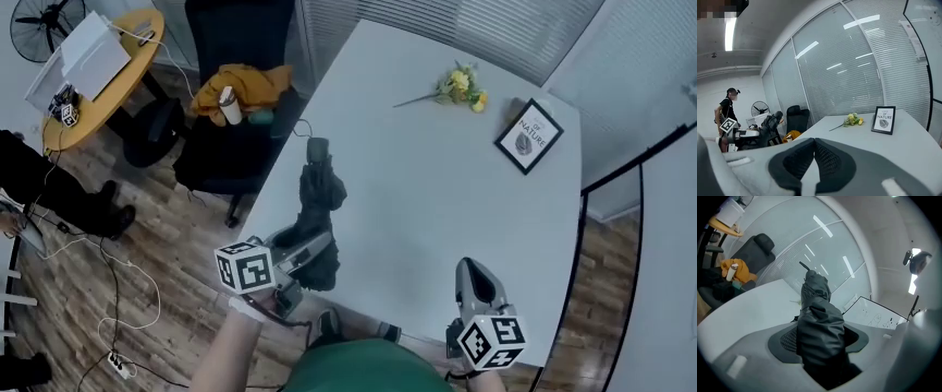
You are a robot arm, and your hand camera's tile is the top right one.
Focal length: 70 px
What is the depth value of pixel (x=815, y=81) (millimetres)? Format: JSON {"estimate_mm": 1116}
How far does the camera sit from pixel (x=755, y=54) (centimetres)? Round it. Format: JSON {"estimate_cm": 209}
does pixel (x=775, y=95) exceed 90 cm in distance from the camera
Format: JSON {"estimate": true}
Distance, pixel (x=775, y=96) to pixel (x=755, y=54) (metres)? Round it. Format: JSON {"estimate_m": 2.24}
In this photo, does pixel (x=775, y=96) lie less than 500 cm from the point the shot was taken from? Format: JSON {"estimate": true}
